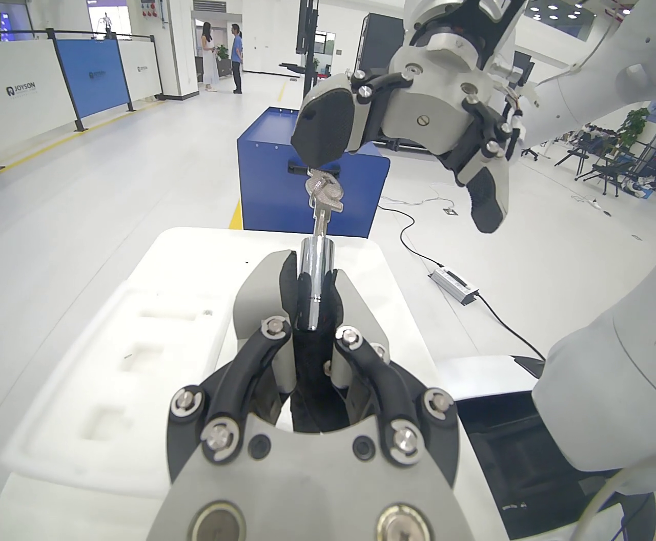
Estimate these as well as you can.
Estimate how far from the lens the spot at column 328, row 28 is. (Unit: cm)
That's 456.2 cm.
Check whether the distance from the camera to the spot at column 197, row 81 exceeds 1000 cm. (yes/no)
No
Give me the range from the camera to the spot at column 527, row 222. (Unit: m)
Approximately 2.541 m.
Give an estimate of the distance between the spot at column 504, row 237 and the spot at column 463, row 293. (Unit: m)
I get 1.249 m.
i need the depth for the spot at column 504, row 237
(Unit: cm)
Estimated at 220.6 cm.
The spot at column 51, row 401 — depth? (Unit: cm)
About 27.8 cm from the camera.
